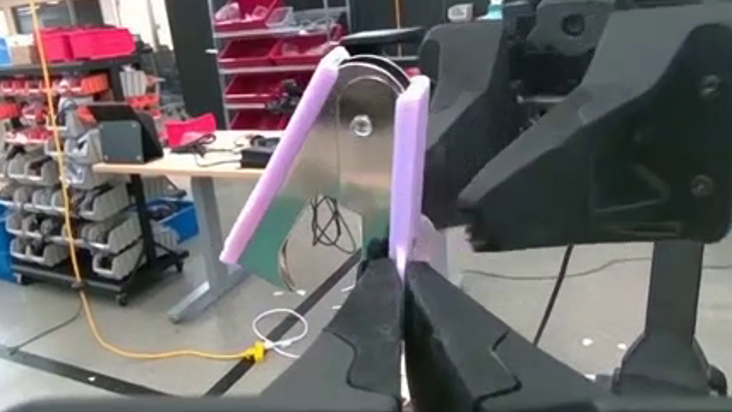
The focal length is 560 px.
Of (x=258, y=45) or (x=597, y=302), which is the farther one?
(x=258, y=45)

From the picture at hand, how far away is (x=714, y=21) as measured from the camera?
12.5cm

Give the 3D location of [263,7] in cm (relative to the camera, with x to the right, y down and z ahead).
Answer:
(-97.5, -187.2, 518.0)

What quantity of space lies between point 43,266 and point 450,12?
370.9 centimetres

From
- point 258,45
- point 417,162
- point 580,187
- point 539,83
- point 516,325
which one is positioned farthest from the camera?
point 258,45

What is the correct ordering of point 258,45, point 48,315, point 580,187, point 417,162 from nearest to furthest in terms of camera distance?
point 417,162
point 580,187
point 48,315
point 258,45

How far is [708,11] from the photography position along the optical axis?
127mm

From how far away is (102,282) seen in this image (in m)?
2.904

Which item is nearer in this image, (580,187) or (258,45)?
(580,187)

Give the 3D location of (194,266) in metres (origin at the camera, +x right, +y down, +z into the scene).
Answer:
(-1.016, 0.359, 3.268)

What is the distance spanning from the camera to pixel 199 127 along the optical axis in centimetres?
273.8

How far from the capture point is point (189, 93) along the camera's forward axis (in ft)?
18.503

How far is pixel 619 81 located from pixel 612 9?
0.158 feet

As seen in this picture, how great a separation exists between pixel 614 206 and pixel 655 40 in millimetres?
40

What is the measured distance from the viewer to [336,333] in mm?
75

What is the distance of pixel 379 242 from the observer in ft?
0.355

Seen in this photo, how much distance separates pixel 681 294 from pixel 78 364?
98.68 inches

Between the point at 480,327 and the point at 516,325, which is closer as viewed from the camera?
the point at 480,327

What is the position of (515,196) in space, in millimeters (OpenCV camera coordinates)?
(30, -2, 113)

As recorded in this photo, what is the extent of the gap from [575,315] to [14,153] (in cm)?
314.6

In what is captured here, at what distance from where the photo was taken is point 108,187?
2.797 metres

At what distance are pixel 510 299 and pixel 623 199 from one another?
2.643m

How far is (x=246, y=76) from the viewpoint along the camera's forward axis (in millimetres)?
5314
